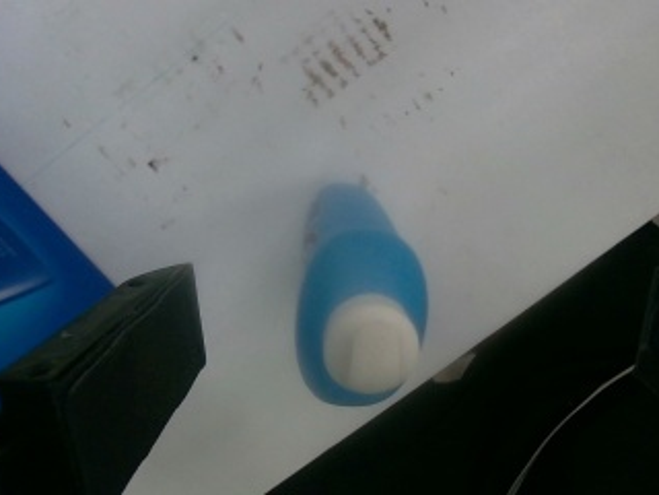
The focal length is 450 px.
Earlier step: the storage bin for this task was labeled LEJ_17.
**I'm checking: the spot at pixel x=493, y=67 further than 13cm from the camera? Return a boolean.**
true

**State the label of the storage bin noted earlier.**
LEJ_17

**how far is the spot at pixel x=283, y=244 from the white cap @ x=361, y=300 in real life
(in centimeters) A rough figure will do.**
18cm

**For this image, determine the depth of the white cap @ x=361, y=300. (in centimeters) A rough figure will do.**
16cm

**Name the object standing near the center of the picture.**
A blue bottle

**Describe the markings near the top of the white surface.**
Brown scuff marks in short streaks

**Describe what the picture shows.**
A blue bottle with a white cap stands on a scuffed white surface, with a blue object at the left edge and dark gripper parts in view.

